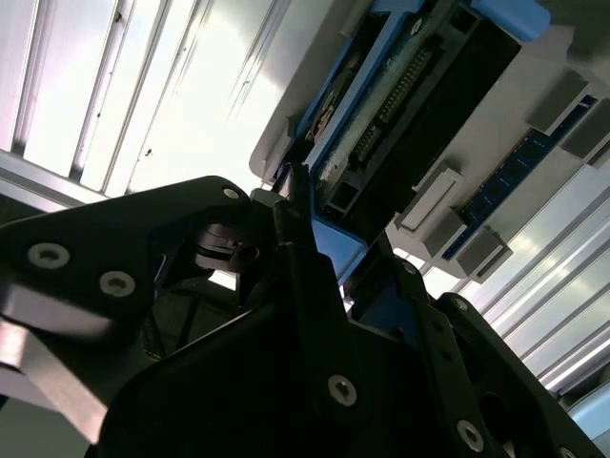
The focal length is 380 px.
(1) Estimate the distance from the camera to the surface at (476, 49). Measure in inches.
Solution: 3.8
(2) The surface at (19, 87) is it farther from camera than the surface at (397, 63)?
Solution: Yes.
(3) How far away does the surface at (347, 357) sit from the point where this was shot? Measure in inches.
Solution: 2.7
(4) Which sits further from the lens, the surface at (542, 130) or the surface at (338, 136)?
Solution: surface at (542, 130)
